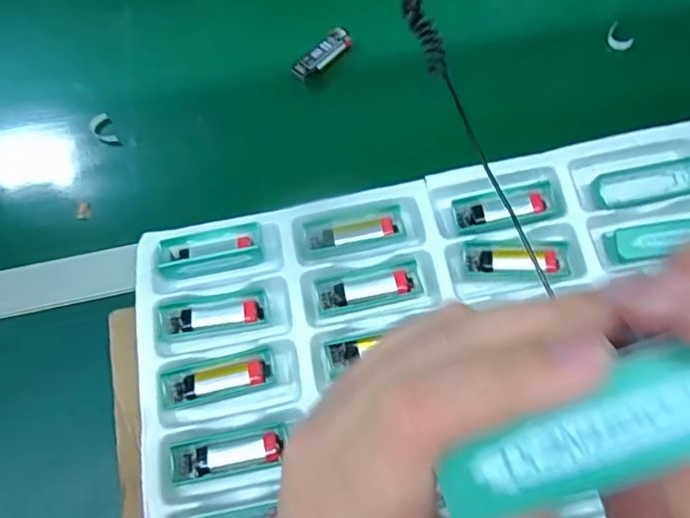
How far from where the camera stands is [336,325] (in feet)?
1.442

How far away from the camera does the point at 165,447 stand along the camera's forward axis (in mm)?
408

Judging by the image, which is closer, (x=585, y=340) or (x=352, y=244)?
(x=585, y=340)

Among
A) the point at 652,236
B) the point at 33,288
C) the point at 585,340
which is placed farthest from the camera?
the point at 33,288

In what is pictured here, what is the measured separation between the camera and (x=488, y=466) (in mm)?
128

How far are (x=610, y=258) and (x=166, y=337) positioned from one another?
1.116ft

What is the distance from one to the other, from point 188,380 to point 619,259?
331mm

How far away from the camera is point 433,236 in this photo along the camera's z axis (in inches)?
18.03

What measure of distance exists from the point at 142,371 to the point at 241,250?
0.376 ft

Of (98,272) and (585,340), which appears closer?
(585,340)

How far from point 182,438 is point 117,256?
0.197 metres

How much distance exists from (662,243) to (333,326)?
0.835 ft

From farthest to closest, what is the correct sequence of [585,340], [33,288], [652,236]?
[33,288]
[652,236]
[585,340]

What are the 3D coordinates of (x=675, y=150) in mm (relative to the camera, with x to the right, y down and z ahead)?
(265, -87, 460)

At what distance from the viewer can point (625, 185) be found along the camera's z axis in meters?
0.473

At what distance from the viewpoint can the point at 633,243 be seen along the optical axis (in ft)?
1.425

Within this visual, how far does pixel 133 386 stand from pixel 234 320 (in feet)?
0.274

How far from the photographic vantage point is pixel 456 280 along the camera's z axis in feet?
1.490

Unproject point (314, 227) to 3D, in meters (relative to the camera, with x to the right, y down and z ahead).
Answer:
(-0.024, -0.025, 0.467)

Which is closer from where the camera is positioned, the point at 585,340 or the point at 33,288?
the point at 585,340

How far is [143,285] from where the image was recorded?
45.6 cm

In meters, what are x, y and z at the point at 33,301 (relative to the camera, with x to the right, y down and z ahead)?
(-0.252, 0.034, 0.491)

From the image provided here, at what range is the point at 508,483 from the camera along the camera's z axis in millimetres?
127
